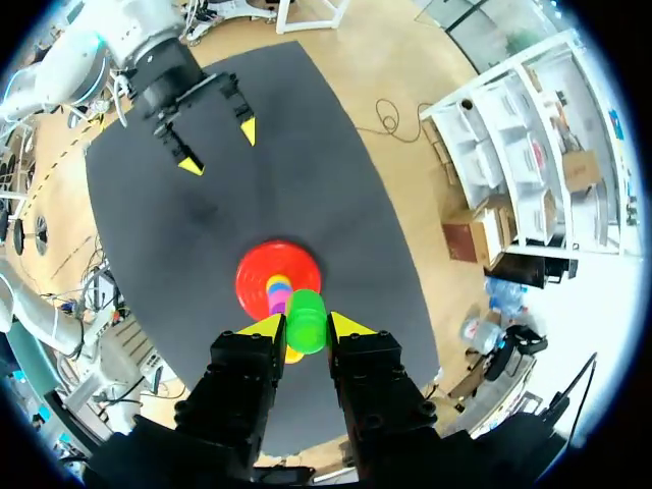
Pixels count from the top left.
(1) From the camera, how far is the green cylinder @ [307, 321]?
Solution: 107 mm or so.
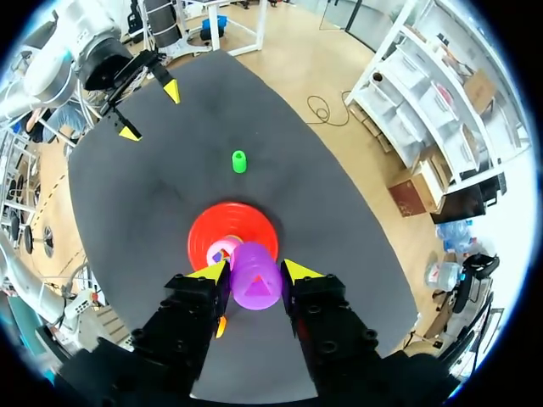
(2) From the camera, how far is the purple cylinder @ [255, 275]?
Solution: 96 mm or so.
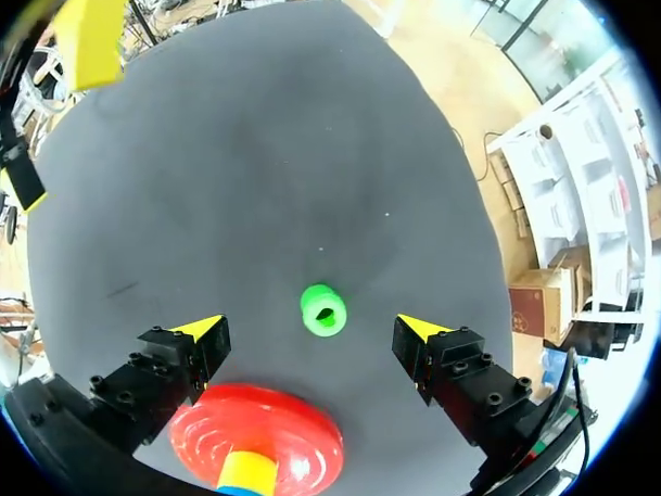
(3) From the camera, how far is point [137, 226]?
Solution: 153 mm or so.
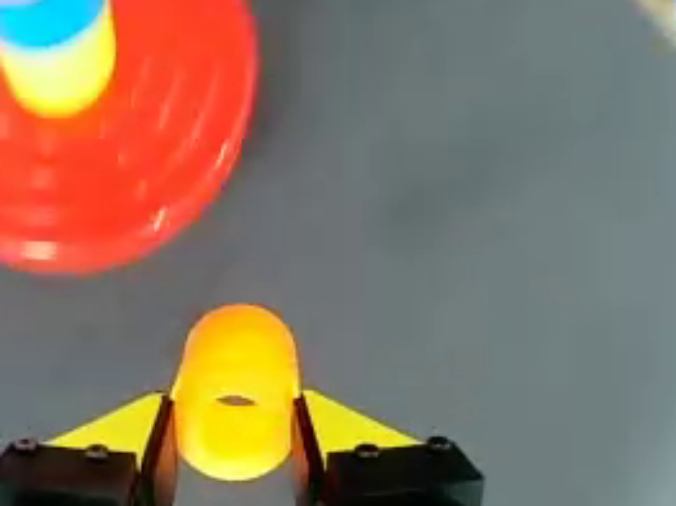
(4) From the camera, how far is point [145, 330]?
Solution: 225 mm or so.
